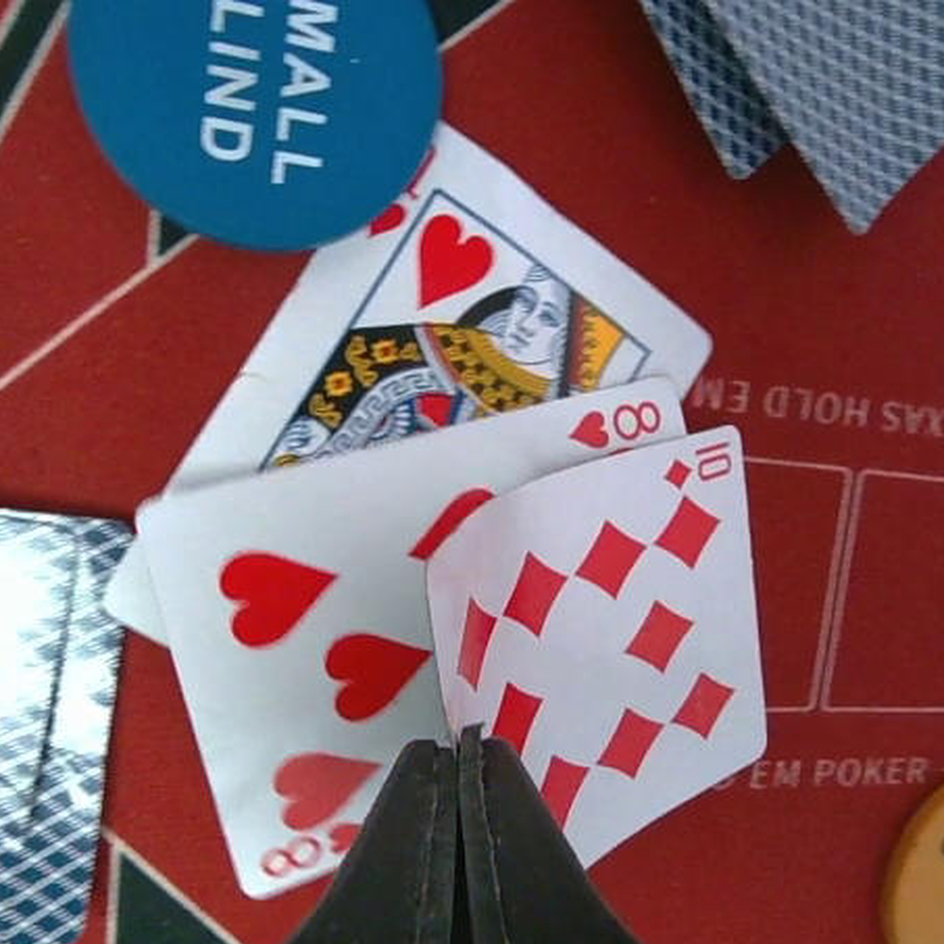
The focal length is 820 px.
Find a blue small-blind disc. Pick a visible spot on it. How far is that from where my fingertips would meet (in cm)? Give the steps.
Where the fingertips would meet: at (457, 783), depth ≈ 9.6 cm
Blue small-blind disc: at (271, 123), depth ≈ 10.9 cm
Ahead = object depth − fingertip depth = 10.9 − 9.6 = 1.3 cm
Right of the fingertips ≈ -2.5 cm
Down from the fingertips ≈ -8.4 cm
Total distance = √(ahead² + right² + down²) = √(1.3² + (-2.5)² + (-8.4)²) = 8.9 cm
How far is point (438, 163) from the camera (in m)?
0.118
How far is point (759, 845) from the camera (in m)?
0.152
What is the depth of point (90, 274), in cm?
10.9
